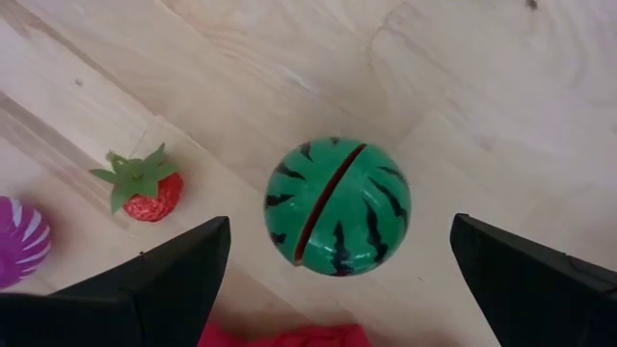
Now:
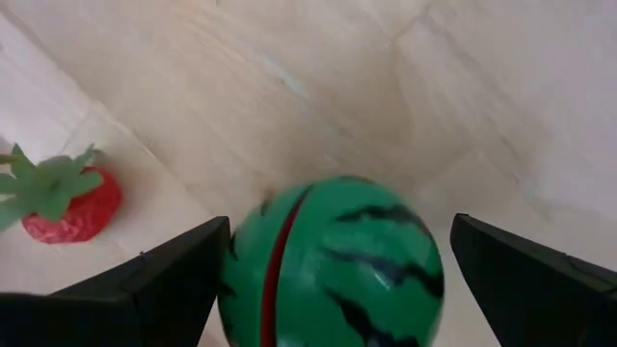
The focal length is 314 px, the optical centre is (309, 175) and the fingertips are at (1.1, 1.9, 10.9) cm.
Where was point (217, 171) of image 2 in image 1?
[256, 152]
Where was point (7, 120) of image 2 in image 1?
[85, 138]
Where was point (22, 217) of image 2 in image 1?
[128, 198]
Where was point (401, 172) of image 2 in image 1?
[385, 133]
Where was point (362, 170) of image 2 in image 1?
[359, 135]
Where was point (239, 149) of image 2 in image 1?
[270, 134]
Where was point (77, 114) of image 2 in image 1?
[142, 125]
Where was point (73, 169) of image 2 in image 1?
[151, 163]
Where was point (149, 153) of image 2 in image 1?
[201, 148]
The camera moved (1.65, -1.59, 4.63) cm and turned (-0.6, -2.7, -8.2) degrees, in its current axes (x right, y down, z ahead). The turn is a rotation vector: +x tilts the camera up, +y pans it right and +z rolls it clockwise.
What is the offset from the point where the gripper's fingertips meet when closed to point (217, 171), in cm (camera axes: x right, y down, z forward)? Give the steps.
Same point in image 1: (256, 152)
Lens distortion: small
With the camera's turn undone = (256, 152) rotated by (0.6, 2.7, 8.2) degrees = (275, 143)
Parallax in x = 275 - 217 = 58 px
Pixels from centre = 275 - 309 = -34 px
Depth = (focal length * move right - pixels from centre * move ahead) / parallax = (314 * 1.65 - (-34) * 4.63) / 58 = (518.1 - (-157.42)) / 58 = 675.52 / 58 = 11.6 cm
Right of the camera = (x - centre x) * depth / focal length = (217 - 309) * 11.6 / 314 = -3.4 cm
Down from the camera = (y - centre y) * depth / focal length = (171 - 175) * 11.6 / 314 = -0.1 cm
Offset = (right, down, depth) - fingertips = (-3.4, -0.1, 11.6) - (1.1, 1.9, 10.9) = (-4.5, -2.0, 0.7) cm
Between the fingers? maybe
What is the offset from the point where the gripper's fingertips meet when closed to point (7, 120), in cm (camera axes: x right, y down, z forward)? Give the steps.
Same point in image 1: (85, 138)
Lens distortion: small
With the camera's turn undone = (85, 138) rotated by (0.6, 2.7, 8.2) degrees = (114, 106)
Parallax in x = 114 - 7 = 107 px
Pixels from centre = 114 - 309 = -195 px
Depth = (focal length * move right - pixels from centre * move ahead) / parallax = (314 * 1.65 - (-195) * 4.63) / 107 = (518.1 - (-902.85)) / 107 = 1420.95 / 107 = 13.3 cm
Right of the camera ~ -13.0 cm
Down from the camera ~ -2.3 cm
Offset = (right, down, depth) - fingertips = (-13.0, -2.3, 13.3) - (1.1, 1.9, 10.9) = (-14.1, -4.2, 2.4) cm
Between the fingers? no
